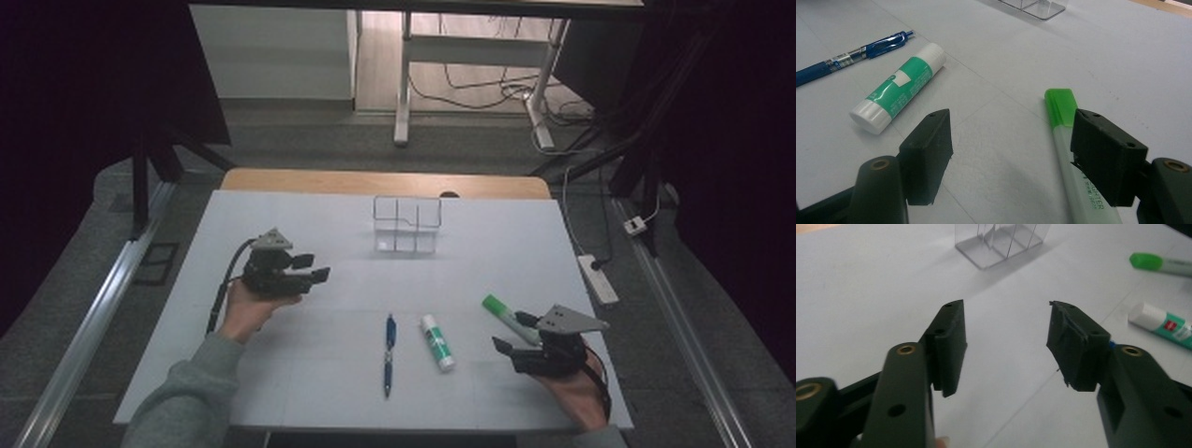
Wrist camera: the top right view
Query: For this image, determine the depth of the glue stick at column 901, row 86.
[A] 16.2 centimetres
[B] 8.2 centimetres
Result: A
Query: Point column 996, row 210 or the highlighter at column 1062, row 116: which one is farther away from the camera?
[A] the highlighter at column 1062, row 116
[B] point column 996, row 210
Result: A
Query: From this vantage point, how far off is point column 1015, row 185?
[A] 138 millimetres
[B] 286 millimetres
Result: A
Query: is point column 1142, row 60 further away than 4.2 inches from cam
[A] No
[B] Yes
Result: B
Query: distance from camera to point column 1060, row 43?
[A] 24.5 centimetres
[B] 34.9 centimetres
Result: A
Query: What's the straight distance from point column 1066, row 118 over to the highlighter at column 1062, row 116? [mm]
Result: 3 millimetres
